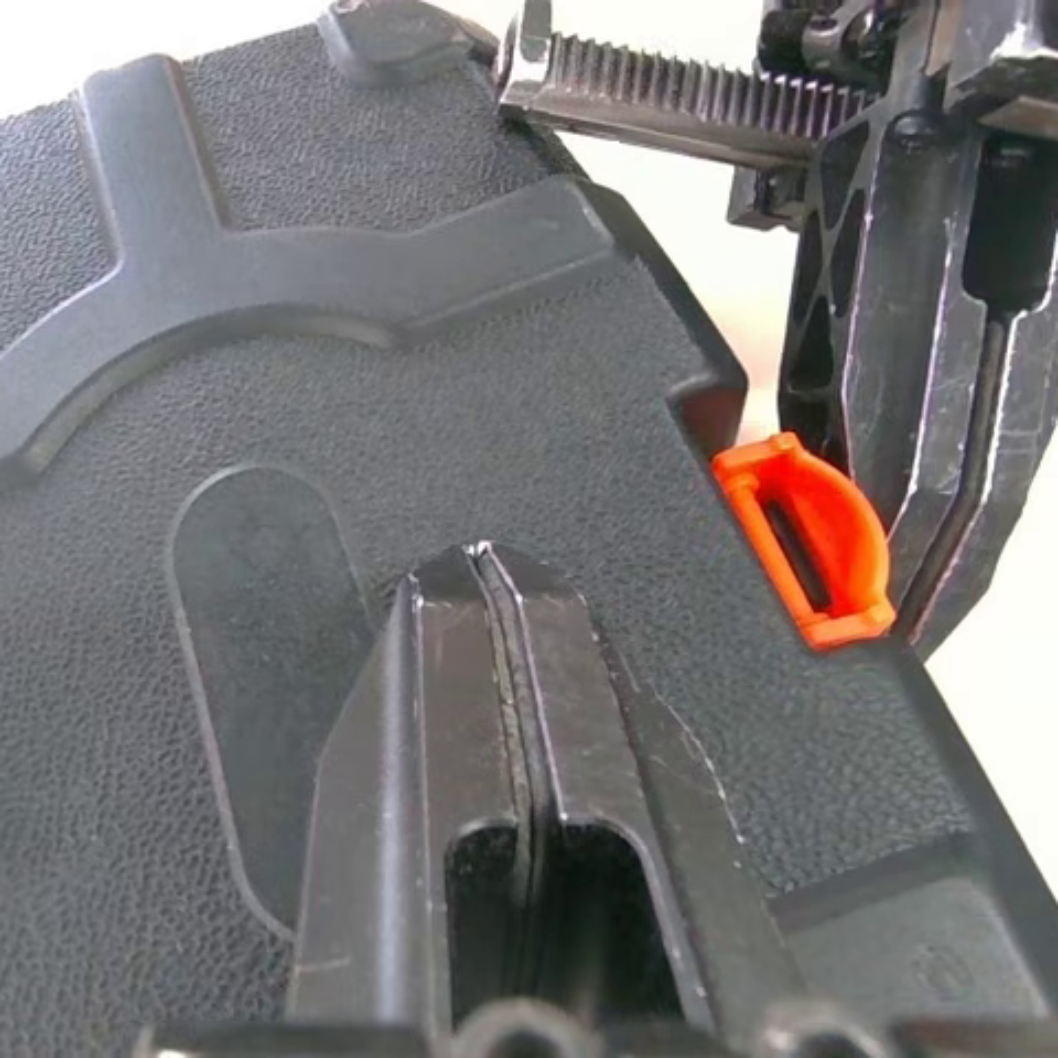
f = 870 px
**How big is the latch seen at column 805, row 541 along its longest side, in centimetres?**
2.8 centimetres.

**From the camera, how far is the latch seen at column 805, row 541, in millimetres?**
107 millimetres.

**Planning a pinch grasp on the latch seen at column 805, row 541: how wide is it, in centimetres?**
1.4 centimetres.

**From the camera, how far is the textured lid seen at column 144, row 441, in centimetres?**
11.6 centimetres.

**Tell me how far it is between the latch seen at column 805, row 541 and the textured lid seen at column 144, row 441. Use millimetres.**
86 millimetres.

